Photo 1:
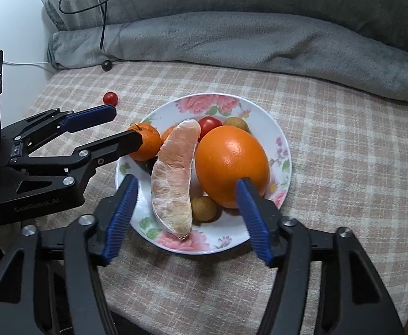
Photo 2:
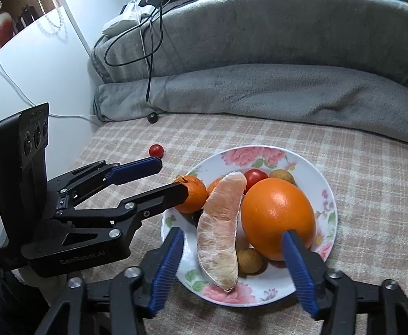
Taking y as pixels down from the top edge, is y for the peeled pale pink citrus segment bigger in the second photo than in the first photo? Yes
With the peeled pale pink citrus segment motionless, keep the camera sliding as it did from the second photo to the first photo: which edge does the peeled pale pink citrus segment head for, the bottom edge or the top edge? The top edge
